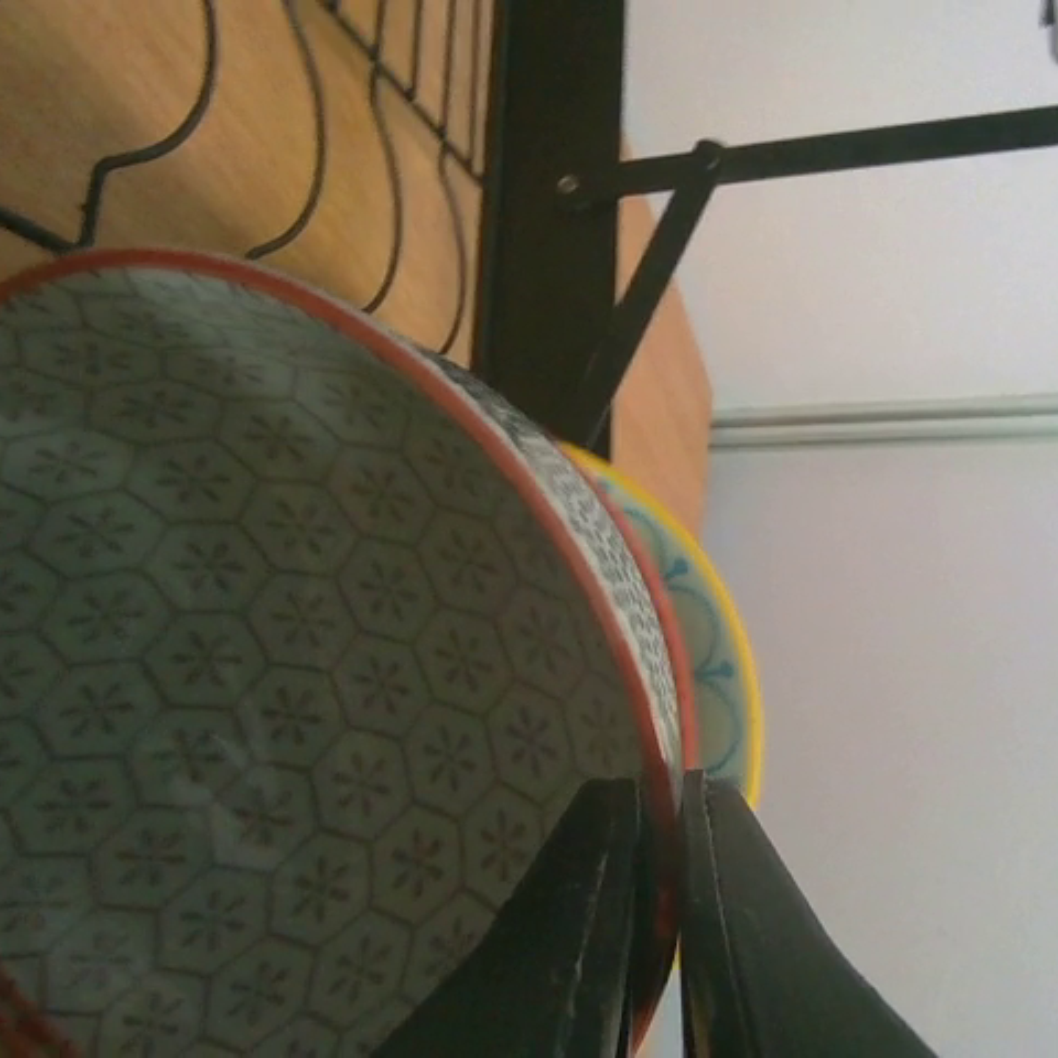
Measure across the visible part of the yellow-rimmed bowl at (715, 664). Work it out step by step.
Real span ≈ 6.3 cm
Edge pixels: (629, 480), (761, 783)
Span in the image = √((761 − 629)² + (783 − 480)²) = 331 px
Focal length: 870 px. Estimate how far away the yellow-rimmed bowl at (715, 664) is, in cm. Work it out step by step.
Depth = focal length × real span ÷ span in the image = 870 × 6.3 ÷ 331 = 16.6 cm
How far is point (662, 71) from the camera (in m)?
0.474
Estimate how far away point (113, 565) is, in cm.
12.9
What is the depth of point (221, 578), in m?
0.133
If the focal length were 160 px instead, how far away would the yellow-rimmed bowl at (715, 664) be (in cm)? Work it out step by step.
Depth = focal length × real span ÷ span in the image = 160 × 6.3 ÷ 331 = 3.0 cm
